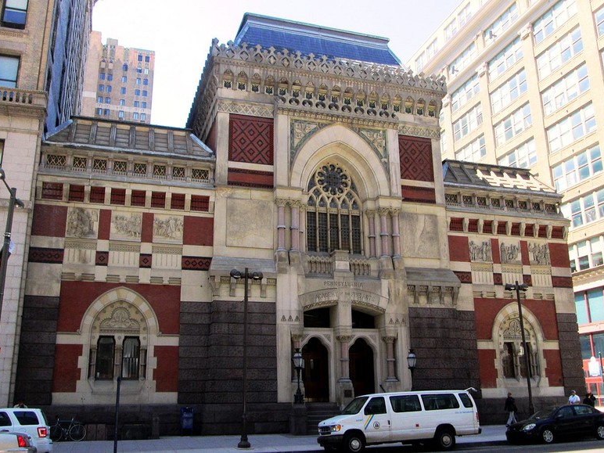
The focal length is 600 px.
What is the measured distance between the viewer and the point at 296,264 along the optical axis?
98.4ft

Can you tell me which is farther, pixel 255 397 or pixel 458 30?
pixel 458 30

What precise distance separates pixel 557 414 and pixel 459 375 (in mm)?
7736

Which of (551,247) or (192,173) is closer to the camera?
(192,173)

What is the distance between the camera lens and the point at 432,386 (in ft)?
99.7

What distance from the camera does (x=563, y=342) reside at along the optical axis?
114ft

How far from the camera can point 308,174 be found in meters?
32.1

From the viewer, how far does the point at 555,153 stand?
182 feet

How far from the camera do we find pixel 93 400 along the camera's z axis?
1042 inches

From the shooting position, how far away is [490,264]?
34537 mm

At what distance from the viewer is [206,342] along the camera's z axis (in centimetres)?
2834

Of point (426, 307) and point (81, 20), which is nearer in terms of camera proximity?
point (426, 307)

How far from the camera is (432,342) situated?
102 ft

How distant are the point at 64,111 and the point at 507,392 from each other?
3261 cm

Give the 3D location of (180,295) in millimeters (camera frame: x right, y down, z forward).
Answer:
(-5820, 3293, 28703)

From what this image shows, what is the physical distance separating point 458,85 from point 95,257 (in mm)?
56962

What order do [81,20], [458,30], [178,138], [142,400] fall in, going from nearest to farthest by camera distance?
[142,400] → [178,138] → [81,20] → [458,30]

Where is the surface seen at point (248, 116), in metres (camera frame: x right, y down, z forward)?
(-2.86, -5.86, 32.05)

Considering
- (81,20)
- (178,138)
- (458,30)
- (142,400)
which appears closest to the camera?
(142,400)

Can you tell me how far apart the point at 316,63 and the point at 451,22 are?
51.9 meters

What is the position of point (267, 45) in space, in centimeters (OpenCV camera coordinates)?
(-208, -1106, 3667)

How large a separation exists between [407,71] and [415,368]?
58.3 ft

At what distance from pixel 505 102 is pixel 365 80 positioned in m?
35.1
